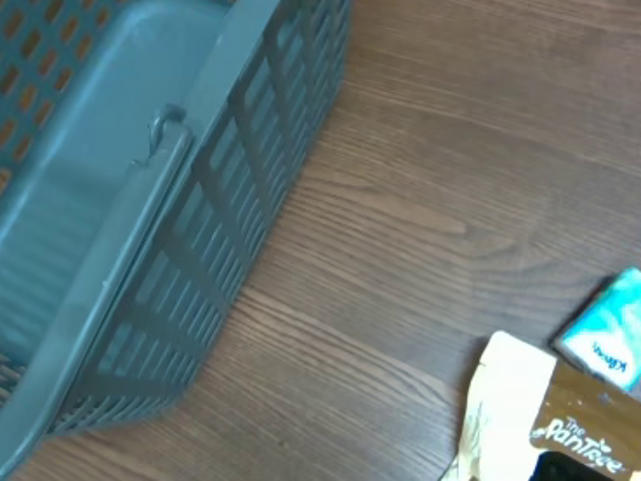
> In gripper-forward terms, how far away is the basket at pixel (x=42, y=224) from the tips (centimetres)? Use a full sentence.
To be level with the basket at pixel (x=42, y=224), the gripper must still advance 39.5 centimetres.
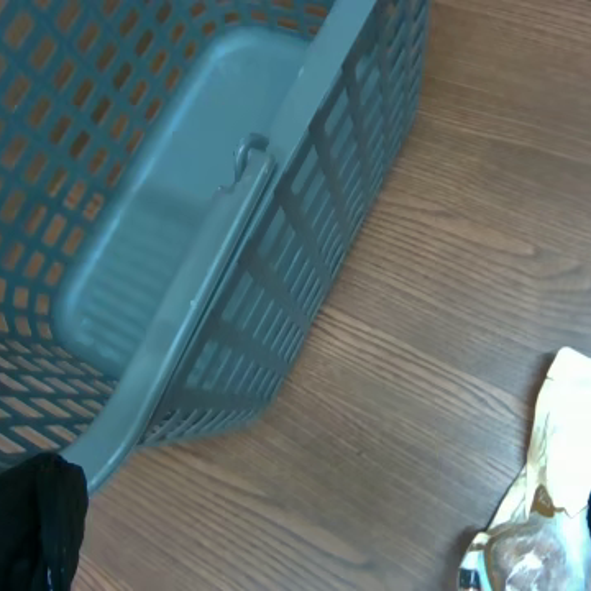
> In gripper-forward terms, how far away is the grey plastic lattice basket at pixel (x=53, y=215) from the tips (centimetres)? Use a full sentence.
To be level with the grey plastic lattice basket at pixel (x=53, y=215), the gripper must still advance 36.3 centimetres.
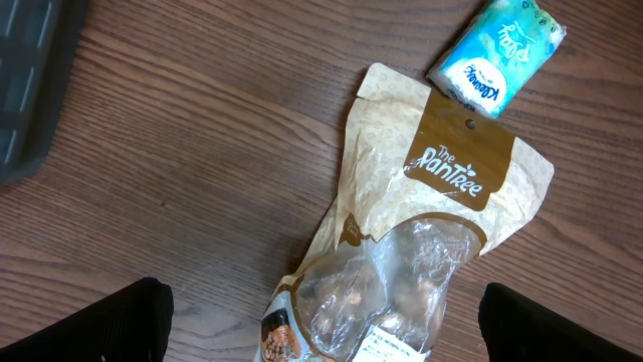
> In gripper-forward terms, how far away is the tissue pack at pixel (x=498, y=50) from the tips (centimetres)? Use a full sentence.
To be level with the tissue pack at pixel (x=498, y=50), the gripper must still advance 15.3 centimetres.
